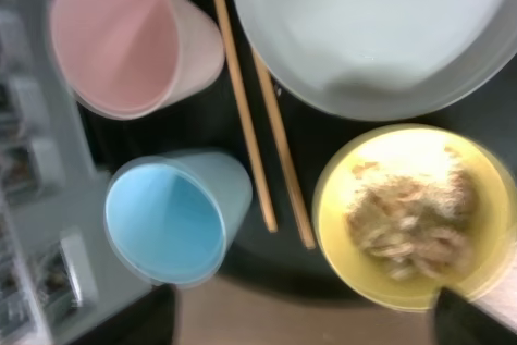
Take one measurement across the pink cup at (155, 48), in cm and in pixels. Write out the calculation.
True size ≈ 9.5 cm
Edge pixels: (53, 48), (222, 48)
Apparent size = 222 − 53 = 169 px
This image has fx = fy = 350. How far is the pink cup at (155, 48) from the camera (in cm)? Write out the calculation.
Distance = focal length × true size ÷ apparent size = 350 × 9.5 ÷ 169 = 19.7 cm
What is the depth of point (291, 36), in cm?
23.9
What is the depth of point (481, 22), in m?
0.22
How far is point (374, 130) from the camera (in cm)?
24.9
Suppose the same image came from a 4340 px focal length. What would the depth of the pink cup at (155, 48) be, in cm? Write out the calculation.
Distance = focal length × true size ÷ apparent size = 4340 × 9.5 ÷ 169 = 244.0 cm
